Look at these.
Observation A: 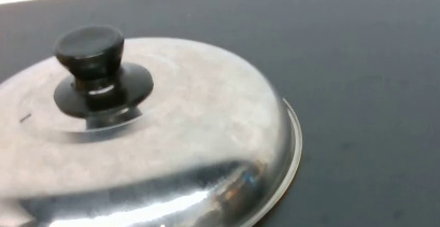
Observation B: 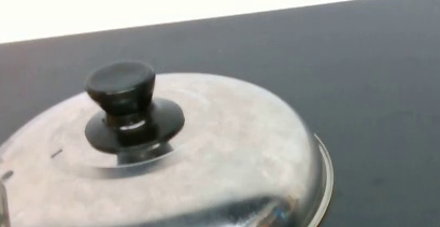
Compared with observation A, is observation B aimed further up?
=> Yes.
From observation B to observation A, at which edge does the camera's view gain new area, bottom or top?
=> Bottom.
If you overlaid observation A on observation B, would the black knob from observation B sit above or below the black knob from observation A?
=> Below.
